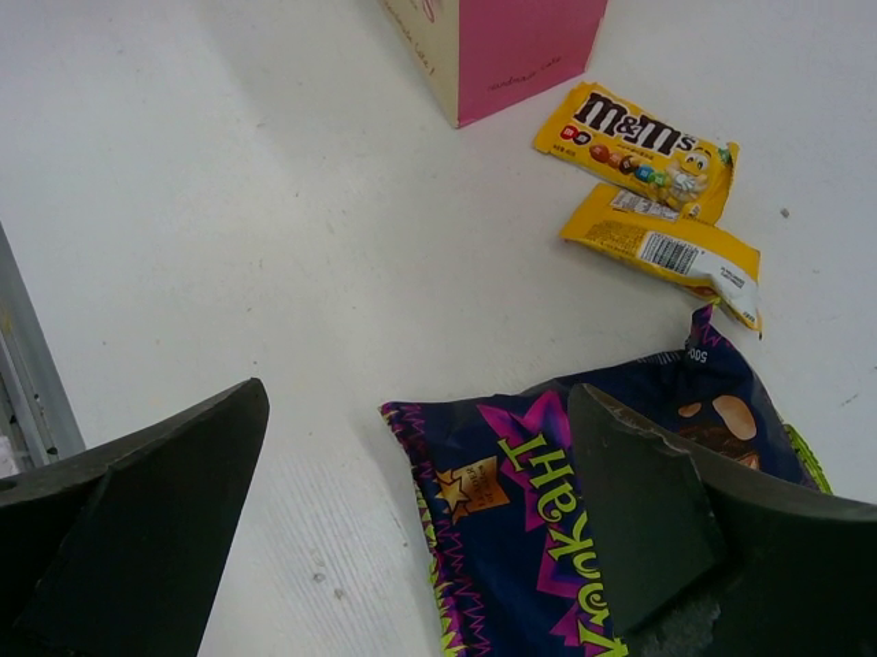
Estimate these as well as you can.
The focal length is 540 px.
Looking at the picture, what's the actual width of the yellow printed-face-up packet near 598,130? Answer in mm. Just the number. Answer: 50
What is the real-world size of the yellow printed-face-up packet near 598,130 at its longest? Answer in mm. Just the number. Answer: 128
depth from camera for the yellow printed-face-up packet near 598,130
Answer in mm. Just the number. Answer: 366
